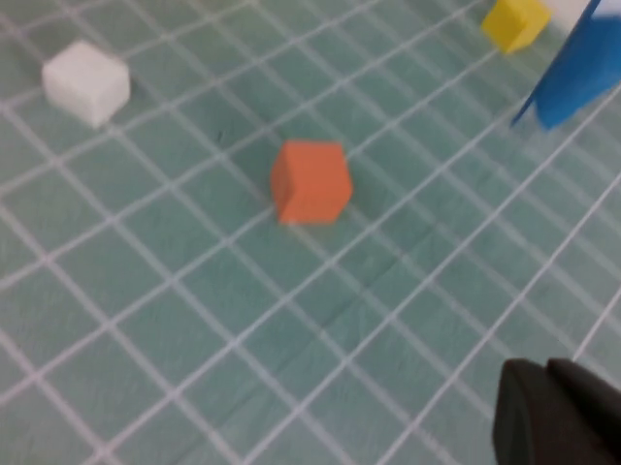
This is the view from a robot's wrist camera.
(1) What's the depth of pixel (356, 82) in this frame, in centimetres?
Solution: Approximately 44 centimetres.
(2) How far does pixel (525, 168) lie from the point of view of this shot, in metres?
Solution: Approximately 0.45 metres.
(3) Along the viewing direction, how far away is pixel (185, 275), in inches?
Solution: Approximately 13 inches.
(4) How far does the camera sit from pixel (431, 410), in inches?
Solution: Approximately 13 inches.
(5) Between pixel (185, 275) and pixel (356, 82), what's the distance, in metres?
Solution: Approximately 0.21 metres.
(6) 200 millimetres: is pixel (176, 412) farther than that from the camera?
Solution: Yes.
